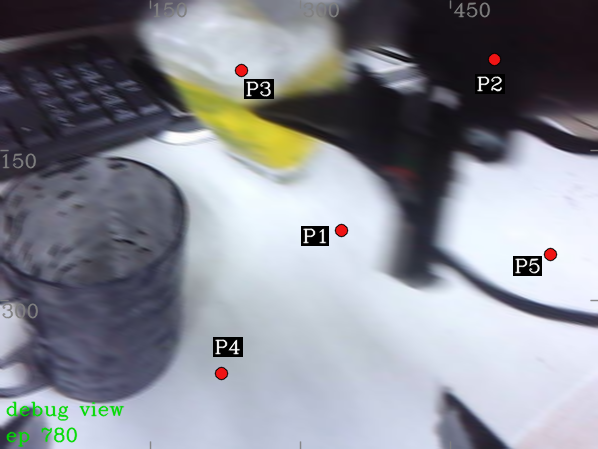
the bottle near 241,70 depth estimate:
191mm
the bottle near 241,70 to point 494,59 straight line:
89mm
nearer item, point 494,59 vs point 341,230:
point 494,59
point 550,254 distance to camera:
389mm
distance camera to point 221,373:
280mm
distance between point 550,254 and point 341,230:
158mm
